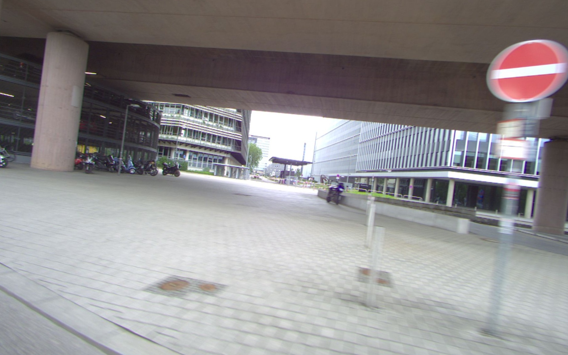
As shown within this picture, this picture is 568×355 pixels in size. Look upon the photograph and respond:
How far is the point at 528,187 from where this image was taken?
50822 millimetres

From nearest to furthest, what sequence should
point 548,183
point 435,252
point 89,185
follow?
point 435,252 < point 89,185 < point 548,183

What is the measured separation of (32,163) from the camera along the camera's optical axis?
56.8 feet

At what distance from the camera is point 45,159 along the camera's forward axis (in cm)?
1724

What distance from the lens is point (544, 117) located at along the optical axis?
3.26 metres

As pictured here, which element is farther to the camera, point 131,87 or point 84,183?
point 131,87

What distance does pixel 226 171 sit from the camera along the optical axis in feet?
249

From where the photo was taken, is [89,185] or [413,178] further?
[413,178]

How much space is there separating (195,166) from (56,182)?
2010 inches

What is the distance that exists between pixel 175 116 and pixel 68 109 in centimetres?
4952

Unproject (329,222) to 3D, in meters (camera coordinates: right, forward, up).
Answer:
(1.37, 9.93, -1.33)

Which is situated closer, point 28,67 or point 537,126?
point 537,126

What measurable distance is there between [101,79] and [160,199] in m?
23.5

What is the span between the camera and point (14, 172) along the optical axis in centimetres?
1395

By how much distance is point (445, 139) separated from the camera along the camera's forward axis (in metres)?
55.8

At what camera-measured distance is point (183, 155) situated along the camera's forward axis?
61503mm

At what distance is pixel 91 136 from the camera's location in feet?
80.8

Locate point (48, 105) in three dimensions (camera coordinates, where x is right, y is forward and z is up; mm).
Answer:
(-12659, 17239, 3693)

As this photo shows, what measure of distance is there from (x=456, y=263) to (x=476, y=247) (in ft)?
9.39

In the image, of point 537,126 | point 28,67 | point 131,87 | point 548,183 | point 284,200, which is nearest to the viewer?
point 537,126

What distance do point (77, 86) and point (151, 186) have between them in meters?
8.04

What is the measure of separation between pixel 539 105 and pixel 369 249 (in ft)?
13.6

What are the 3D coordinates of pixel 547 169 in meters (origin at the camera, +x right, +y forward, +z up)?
(21.06, 26.52, 0.65)
